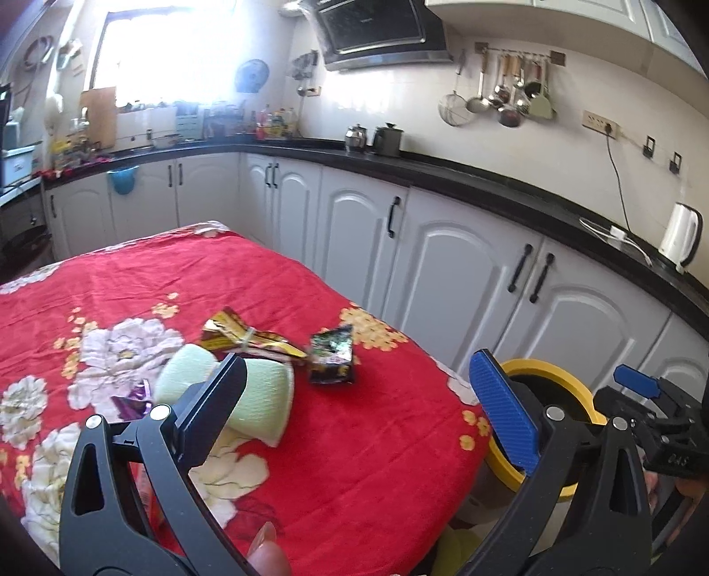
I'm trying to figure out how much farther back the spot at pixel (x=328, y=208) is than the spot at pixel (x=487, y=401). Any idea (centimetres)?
89.6 centimetres

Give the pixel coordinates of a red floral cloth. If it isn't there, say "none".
(x=133, y=284)

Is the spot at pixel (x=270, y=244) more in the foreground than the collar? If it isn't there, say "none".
none

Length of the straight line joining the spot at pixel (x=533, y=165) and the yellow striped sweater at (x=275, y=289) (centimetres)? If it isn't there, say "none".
none

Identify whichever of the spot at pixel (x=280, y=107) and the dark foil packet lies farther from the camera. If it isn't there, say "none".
the spot at pixel (x=280, y=107)

